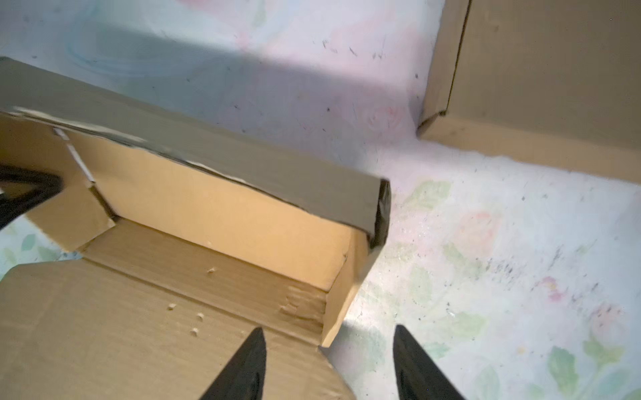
**Question:** Can you estimate how far the surface at x=435, y=385 is from the surface at x=378, y=38?
**Answer:** roughly 27.2 centimeters

**Question:** please estimate depth for the surface at x=393, y=381
**Answer:** roughly 25.7 centimeters

**Question:** Is distance camera to the surface at x=378, y=38 smaller than 11 centimeters?
**Answer:** no

**Question:** How far into the scene is the surface at x=187, y=42, counting from the camera?
**Answer:** roughly 24.9 centimeters

**Question:** Which is the more faraway one, the surface at x=392, y=97 or the surface at x=435, y=385?
**Answer:** the surface at x=392, y=97

**Question:** What's the range from the camera to the surface at x=291, y=77?
**Answer:** roughly 24.2 centimeters

**Question:** Estimate depth: the surface at x=584, y=176.
**Answer:** roughly 22.5 centimeters

